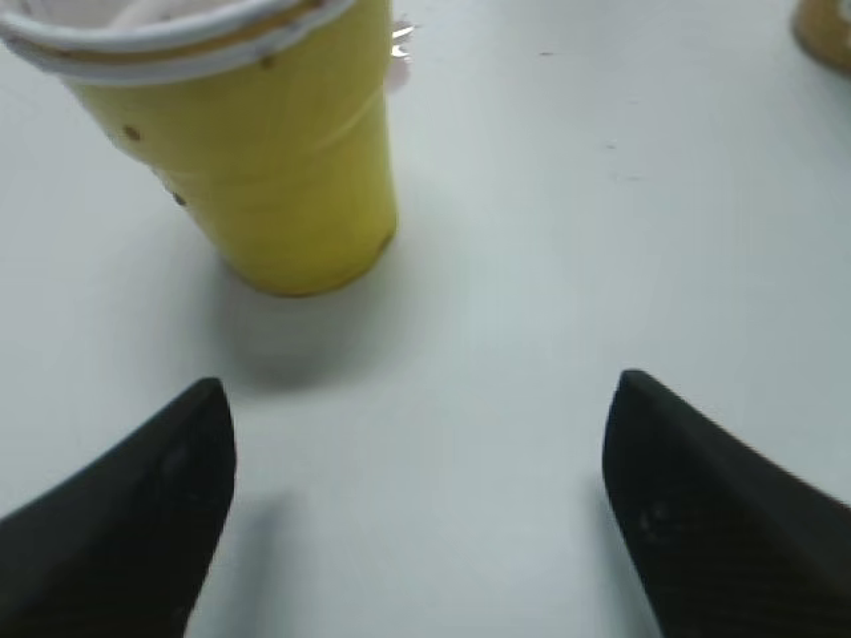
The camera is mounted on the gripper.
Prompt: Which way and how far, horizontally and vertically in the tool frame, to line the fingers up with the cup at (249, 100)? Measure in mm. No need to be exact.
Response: 28 to the left / 58 up

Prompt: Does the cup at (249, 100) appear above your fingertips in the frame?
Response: yes

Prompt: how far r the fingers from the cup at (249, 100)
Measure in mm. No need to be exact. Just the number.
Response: 65

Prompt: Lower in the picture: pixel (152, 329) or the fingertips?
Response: the fingertips

